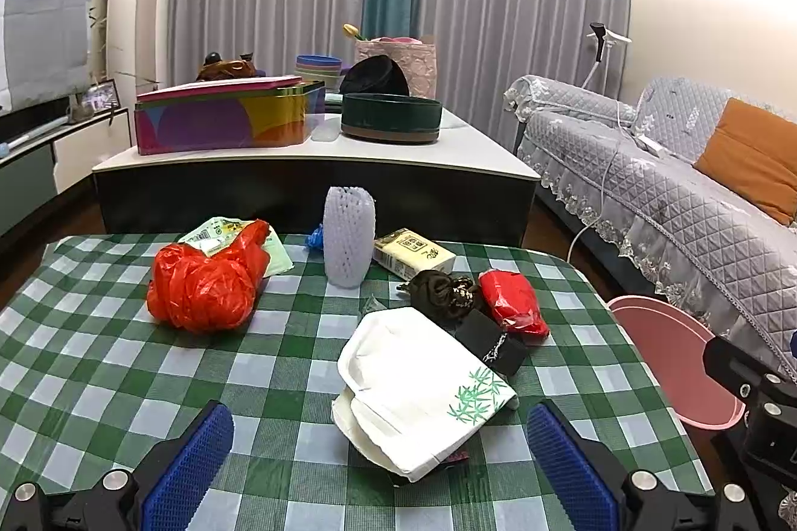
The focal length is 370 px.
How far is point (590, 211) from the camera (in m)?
1.051
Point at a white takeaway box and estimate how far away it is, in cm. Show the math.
Position in the image: (418, 388)
Edge pixels: (361, 454), (457, 340)
Apparent span = √((457 - 361)² + (454 - 340)²) = 149 px
Actual span ≈ 8.3 cm
Depth = focal length · actual span / apparent span = 370 · 8.3 / 149 = 20.6 cm
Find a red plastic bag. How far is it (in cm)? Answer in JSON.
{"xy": [515, 303], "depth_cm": 29.1}
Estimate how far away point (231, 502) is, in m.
0.177
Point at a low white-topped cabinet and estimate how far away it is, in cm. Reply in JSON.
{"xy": [316, 162], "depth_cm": 39.2}
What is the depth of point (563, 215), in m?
1.264
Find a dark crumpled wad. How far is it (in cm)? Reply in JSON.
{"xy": [442, 291], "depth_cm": 30.4}
